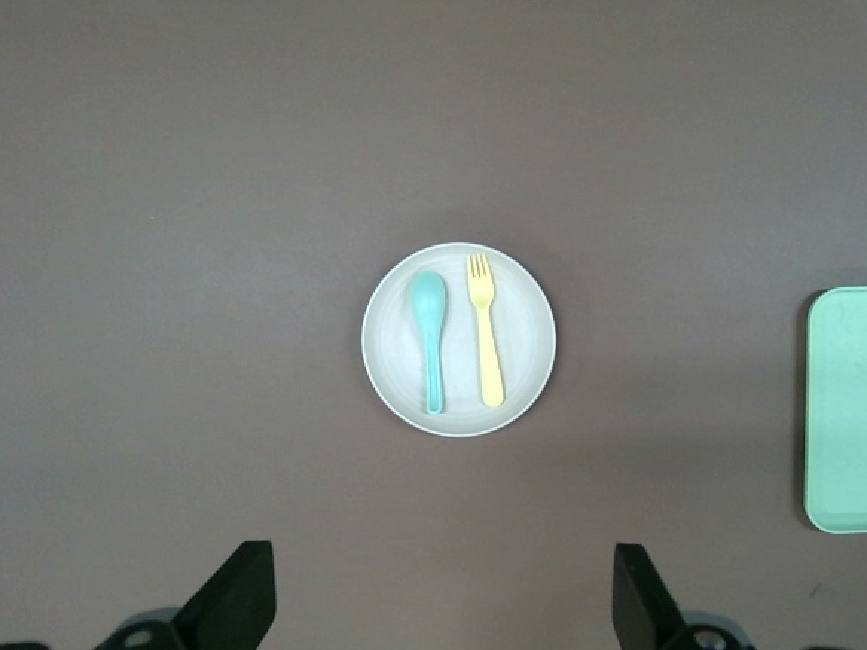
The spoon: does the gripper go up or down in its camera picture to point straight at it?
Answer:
up
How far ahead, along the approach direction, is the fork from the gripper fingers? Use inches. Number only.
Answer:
17.3
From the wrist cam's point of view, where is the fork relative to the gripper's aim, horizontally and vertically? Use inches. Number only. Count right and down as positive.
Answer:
(0.6, -2.1)
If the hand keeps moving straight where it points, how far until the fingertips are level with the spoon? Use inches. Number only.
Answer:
17.2
